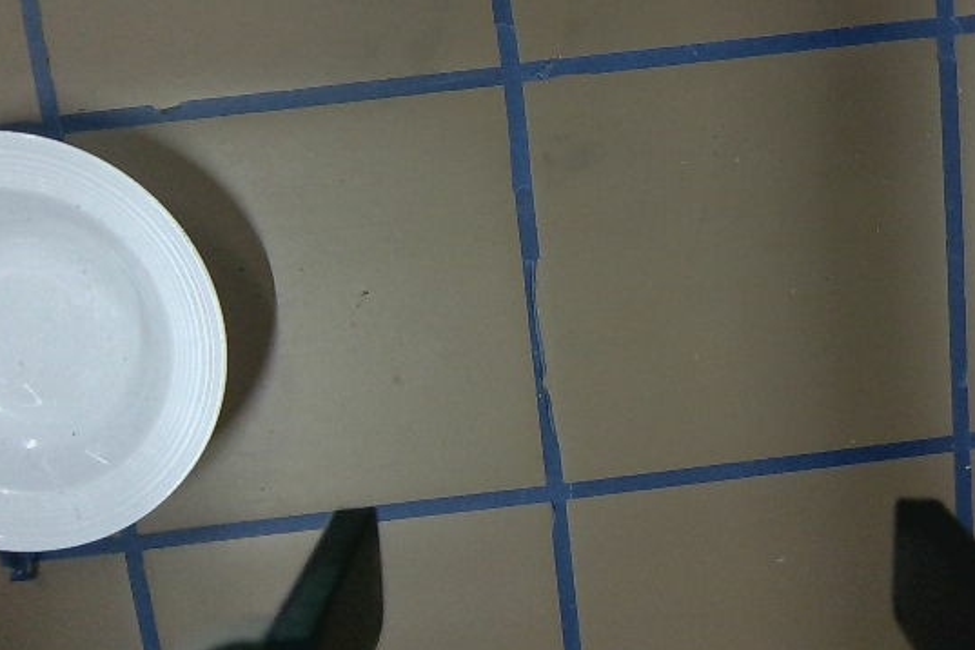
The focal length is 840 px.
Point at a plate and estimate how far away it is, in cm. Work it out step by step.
Position in the image: (102, 313)
Endpoints: (105, 162), (105, 536)
Size in the image = 536 - 162 = 374 px
Physical size ≈ 19.9 cm
Distance from the camera = focal length · physical size / size in the image = 840 · 19.9 / 374 = 44.7 cm
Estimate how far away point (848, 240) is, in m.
0.474
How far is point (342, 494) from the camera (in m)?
0.482
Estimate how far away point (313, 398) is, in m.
0.474
